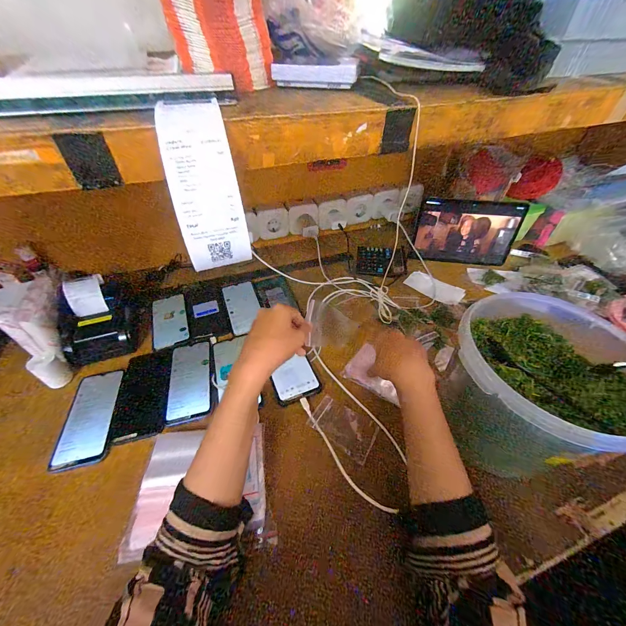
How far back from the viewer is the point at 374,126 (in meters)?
0.30

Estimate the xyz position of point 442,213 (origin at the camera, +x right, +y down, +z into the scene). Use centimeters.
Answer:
(32.7, -25.1, 70.9)

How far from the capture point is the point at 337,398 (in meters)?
0.47

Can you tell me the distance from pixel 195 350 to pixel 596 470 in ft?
1.99

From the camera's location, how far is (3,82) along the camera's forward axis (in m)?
0.25

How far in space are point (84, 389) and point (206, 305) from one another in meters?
0.26

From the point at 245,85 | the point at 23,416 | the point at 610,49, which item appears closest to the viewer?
the point at 245,85

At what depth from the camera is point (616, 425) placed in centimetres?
28.7

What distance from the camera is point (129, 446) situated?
0.43m

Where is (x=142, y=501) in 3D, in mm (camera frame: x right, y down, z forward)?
(-223, 247, 368)

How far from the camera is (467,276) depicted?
0.73 metres

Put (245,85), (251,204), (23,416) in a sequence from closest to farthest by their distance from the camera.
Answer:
(245,85) < (23,416) < (251,204)

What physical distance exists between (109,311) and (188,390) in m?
0.25

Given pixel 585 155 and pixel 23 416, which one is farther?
pixel 585 155

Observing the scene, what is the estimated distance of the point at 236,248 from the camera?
0.27 meters

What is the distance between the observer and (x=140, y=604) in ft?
0.76

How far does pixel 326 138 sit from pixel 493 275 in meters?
0.63

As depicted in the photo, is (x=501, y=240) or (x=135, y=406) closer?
(x=135, y=406)

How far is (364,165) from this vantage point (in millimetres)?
749

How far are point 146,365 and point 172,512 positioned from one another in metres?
0.31

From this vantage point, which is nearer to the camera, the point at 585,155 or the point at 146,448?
the point at 146,448

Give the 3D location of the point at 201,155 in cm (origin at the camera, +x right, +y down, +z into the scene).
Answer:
(-9.6, -13.6, 24.2)

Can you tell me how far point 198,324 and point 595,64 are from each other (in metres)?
0.79
